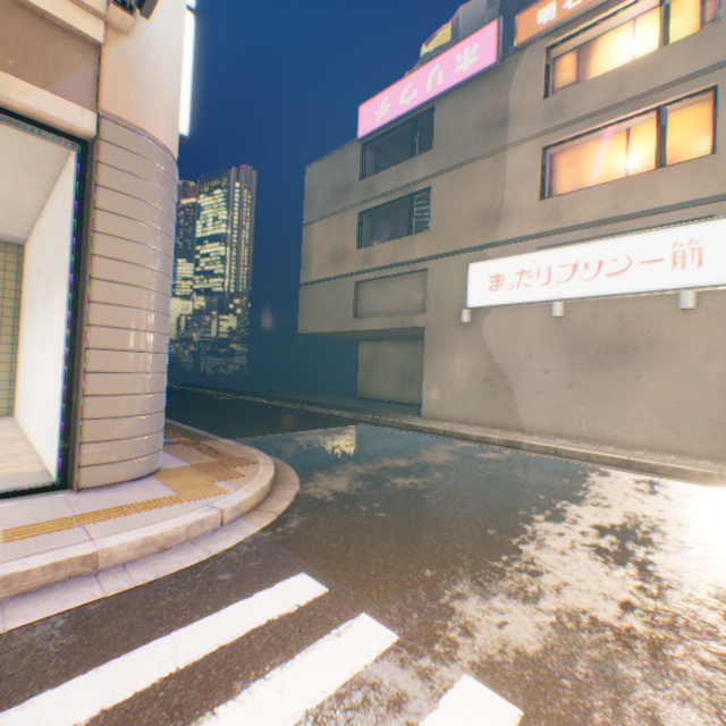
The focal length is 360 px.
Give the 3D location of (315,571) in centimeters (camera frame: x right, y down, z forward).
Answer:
(-42, 185, 322)

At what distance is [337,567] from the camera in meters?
3.29

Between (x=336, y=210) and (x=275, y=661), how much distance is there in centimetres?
1702

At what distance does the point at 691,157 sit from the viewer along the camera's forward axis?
8797 mm

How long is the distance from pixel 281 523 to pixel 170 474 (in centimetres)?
199

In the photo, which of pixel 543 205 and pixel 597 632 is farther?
pixel 543 205

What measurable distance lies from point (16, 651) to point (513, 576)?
363 cm

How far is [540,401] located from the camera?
10.3m

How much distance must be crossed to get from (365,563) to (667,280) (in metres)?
9.37

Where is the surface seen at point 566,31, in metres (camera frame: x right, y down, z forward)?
(5.78, -9.43, 10.31)

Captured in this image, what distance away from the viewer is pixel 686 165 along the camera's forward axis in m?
8.41

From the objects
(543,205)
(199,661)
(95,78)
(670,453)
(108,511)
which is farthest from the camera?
(543,205)

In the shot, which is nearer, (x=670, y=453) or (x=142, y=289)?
(x=142, y=289)

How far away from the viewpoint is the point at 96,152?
438 cm

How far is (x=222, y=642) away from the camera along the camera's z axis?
2.35 m

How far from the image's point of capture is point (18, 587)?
2.67 meters

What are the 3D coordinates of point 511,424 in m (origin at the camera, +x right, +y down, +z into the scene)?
(4.43, 1.85, 10.88)

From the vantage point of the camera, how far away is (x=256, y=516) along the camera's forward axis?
4.29 meters

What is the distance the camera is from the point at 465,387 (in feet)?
39.2

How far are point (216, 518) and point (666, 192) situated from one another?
11517mm

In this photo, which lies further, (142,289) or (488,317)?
(488,317)

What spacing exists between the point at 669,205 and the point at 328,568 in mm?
10798

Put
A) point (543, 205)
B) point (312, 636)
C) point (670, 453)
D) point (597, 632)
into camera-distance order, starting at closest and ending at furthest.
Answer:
point (312, 636) → point (597, 632) → point (670, 453) → point (543, 205)
